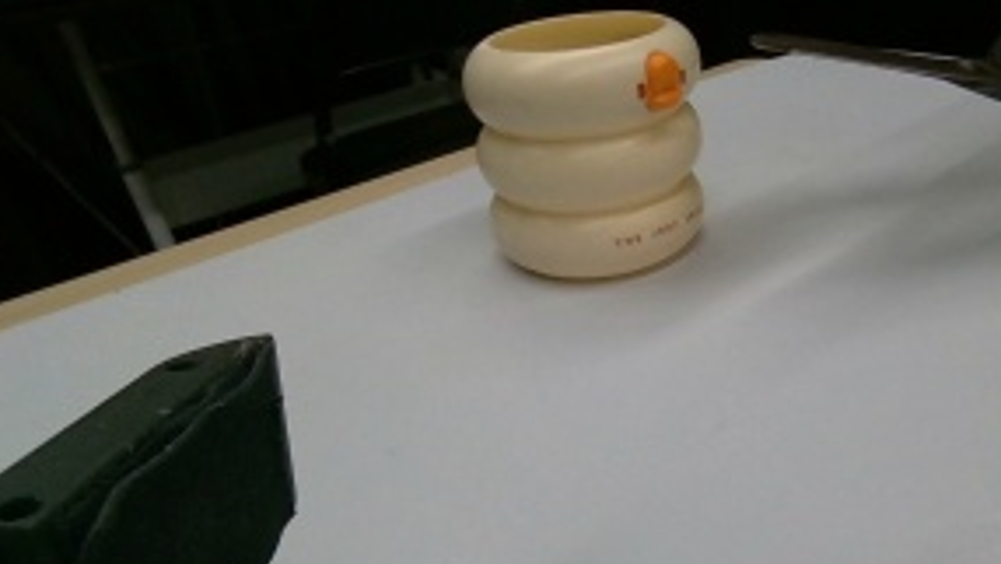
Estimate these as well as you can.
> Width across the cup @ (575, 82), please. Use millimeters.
95 mm.
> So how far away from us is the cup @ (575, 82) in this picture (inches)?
11.6 in.
